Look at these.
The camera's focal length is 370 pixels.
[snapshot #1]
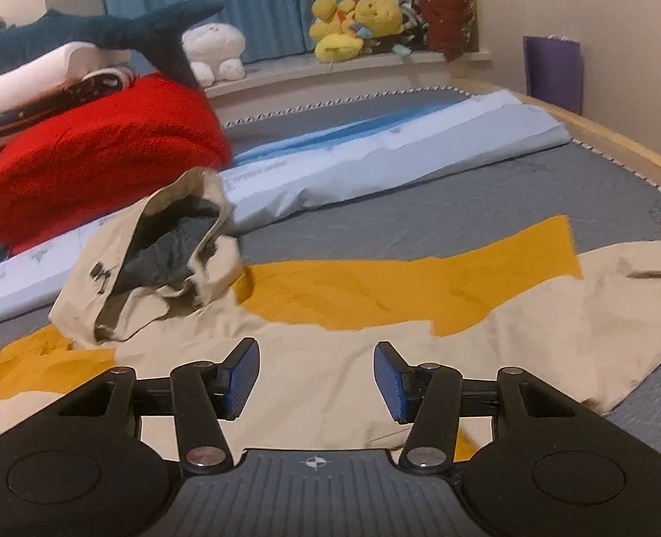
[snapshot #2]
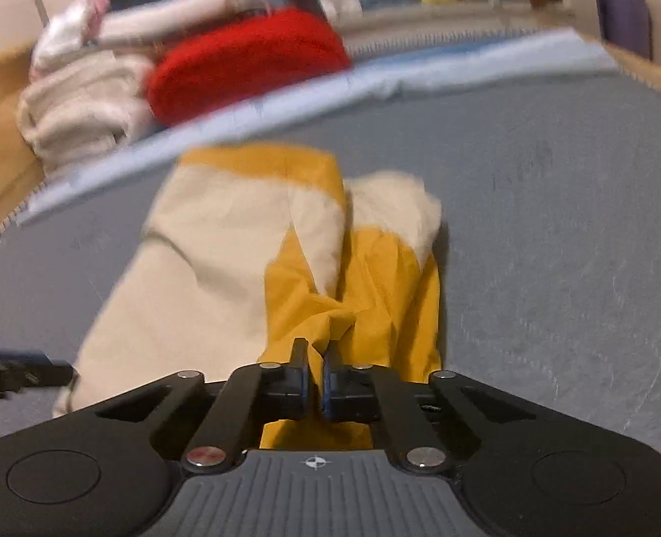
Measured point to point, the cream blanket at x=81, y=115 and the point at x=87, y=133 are 6.5 cm apart.
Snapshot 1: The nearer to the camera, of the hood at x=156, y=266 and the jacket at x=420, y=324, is the jacket.
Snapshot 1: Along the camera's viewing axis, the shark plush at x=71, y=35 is 61.6 cm out.
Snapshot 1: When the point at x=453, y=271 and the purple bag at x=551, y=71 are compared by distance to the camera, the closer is the point at x=453, y=271.
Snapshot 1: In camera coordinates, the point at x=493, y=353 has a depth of 31.2 cm.
